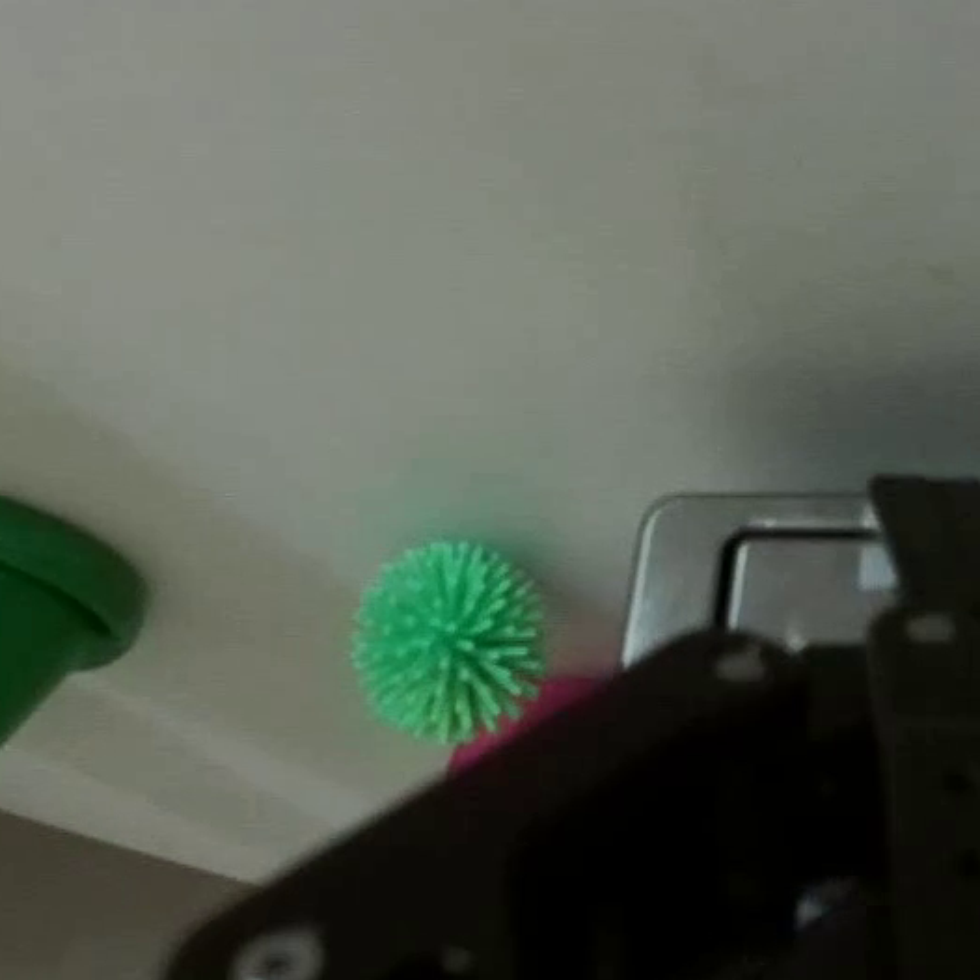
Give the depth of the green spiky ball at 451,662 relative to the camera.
Roughly 10.1 in from the viewpoint.
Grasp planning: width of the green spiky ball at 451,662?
Probably around 1.4 in.
